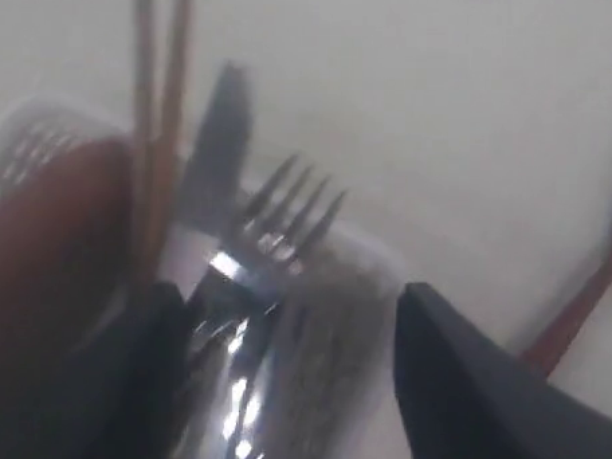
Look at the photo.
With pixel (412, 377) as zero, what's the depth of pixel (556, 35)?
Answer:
How much farther pixel (556, 35) is than pixel (412, 377) from the camera: 17.7 centimeters.
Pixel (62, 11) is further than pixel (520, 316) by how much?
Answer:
The offset in depth of pixel (62, 11) relative to pixel (520, 316) is 5.2 centimeters.
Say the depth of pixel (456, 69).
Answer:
The distance between the lens and pixel (456, 69) is 29.4 centimeters.
